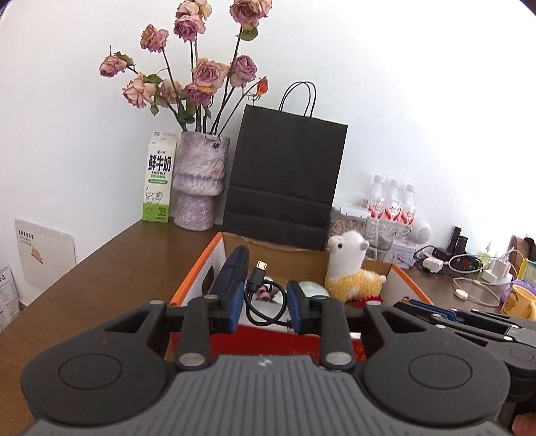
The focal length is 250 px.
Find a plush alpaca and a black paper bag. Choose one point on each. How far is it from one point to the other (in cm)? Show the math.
Plush alpaca: at (347, 282), depth: about 37.8 cm
Black paper bag: at (287, 156), depth: about 57.3 cm
Offset across the image: about 26.3 cm
Depth offset = 57.3 - 37.8 = 19.5 cm
Distance = sqrt(offset across the image^2 + depth offset^2) = sqrt(26.3^2 + 19.5^2) = 32.7 cm
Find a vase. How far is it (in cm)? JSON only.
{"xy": [200, 165], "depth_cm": 55.7}
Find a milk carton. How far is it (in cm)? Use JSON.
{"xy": [160, 156], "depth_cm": 57.5}
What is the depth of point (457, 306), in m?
0.432
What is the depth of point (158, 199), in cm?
60.3
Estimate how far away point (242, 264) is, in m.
0.317
